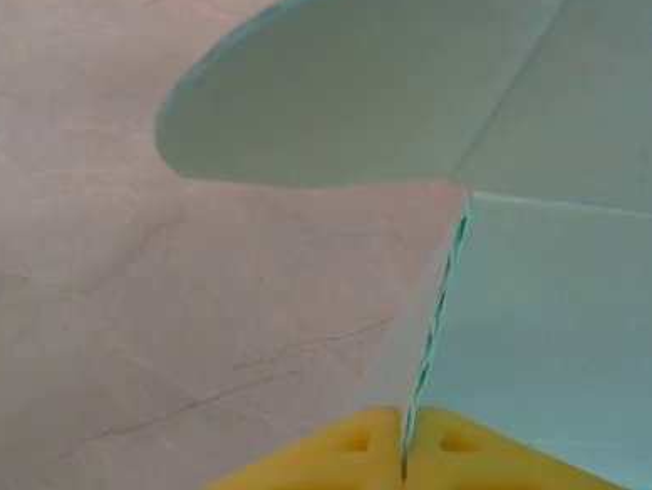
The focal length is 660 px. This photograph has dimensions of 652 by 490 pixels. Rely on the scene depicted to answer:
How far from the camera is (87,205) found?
0.741 feet

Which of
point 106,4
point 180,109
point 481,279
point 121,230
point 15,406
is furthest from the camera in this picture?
point 106,4

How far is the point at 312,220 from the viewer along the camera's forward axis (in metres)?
0.240

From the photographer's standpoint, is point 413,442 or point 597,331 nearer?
point 413,442

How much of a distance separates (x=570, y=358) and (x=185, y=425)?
12.1 cm

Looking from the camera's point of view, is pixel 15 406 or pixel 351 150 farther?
pixel 15 406

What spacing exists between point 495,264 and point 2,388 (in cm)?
15.7

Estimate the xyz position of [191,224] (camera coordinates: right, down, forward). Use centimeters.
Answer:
(-4.5, -0.7, 23.0)

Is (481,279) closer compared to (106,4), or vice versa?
(481,279)

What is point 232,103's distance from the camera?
0.066 meters

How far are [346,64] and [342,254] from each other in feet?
0.577

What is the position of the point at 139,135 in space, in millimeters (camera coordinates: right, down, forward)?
(-66, -40, 243)

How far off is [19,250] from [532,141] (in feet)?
0.611

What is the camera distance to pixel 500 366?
0.399 feet

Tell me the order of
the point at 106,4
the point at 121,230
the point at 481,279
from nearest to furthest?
the point at 481,279, the point at 121,230, the point at 106,4

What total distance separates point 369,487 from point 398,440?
0.011 meters

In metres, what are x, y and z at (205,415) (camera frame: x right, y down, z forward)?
(-0.035, 0.049, 0.201)

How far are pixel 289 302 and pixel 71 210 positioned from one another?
0.077 m

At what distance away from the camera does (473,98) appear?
2.53 inches

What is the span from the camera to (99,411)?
19.6 cm

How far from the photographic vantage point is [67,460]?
18.9cm

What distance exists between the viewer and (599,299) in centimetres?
10.0

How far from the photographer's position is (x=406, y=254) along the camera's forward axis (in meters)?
0.241
